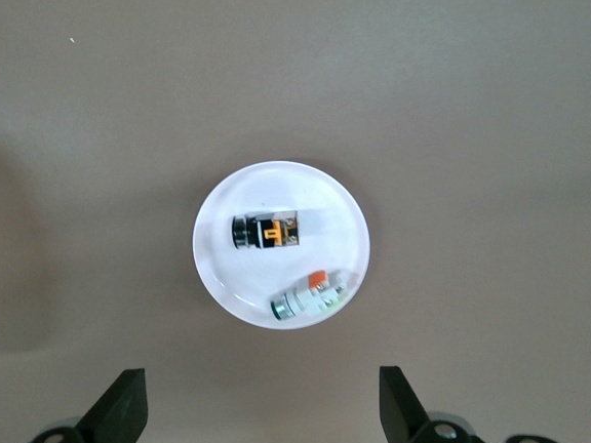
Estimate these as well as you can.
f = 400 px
What is the direct line distance between the surface at 348,413 and the surface at 343,117?
35.2 centimeters.

How far does the surface at 340,88 lie from the point of view of this shot?
39.1 centimeters.

Of the surface at 106,373 and the surface at 266,120, which is a longer way from the camera?
The surface at 106,373.

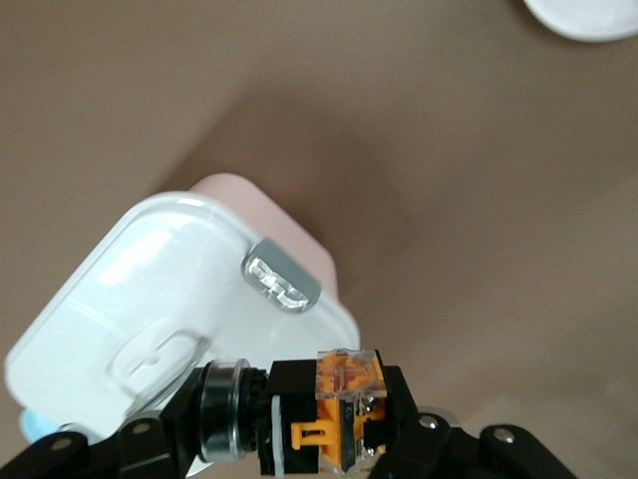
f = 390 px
What is the direct line distance between the surface at 40,450 and the surface at 353,330?
25.7 centimeters.

How far does the surface at 182,388 lie from the point of view of this shot?
13.6 centimeters.

Of the surface at 169,59 and the surface at 305,211, which is a longer way from the camera?
The surface at 305,211.

